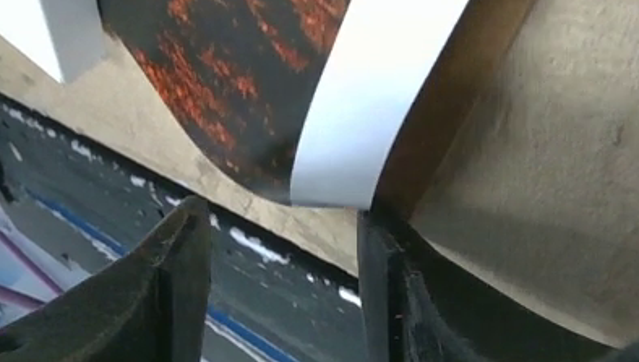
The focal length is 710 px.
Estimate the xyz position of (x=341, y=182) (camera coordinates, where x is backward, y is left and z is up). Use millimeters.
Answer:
(-138, -4, 0)

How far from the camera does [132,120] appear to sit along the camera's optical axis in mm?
218

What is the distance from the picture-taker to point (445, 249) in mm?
147

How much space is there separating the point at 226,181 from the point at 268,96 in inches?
2.28

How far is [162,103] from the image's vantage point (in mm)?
193

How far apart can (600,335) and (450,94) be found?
0.181 feet

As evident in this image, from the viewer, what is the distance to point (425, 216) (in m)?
0.144

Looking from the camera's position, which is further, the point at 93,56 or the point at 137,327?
the point at 93,56

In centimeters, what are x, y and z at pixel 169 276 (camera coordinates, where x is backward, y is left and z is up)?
(-10.0, 2.1, -1.3)

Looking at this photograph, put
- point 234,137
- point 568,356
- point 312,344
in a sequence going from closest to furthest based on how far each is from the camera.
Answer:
point 568,356 < point 234,137 < point 312,344

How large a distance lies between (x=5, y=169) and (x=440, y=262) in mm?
317

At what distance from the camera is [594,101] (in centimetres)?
9.9

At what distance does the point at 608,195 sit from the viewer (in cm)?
10.8

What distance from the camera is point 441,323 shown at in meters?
0.083

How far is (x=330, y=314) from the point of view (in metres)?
0.204

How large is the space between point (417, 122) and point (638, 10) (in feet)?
0.145

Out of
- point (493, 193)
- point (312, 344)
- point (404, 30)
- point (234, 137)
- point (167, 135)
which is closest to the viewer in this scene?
point (404, 30)

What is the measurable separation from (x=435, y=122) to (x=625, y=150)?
31 millimetres

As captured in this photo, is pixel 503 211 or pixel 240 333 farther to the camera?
pixel 240 333

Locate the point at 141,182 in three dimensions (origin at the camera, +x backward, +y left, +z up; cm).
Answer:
(-24.0, 6.1, 0.0)

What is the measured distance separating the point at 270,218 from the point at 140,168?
0.066m

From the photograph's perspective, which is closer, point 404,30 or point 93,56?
point 404,30

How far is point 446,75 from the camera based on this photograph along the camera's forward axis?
0.364 ft
